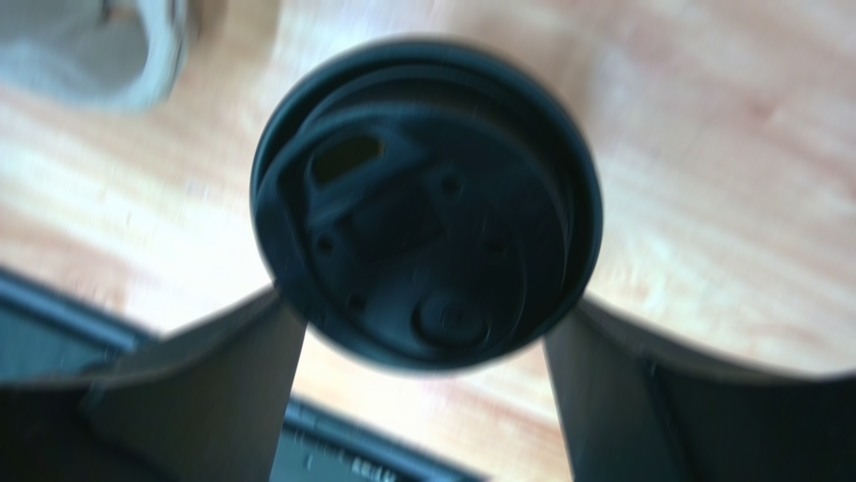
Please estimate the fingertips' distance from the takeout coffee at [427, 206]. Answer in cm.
around 6.3cm
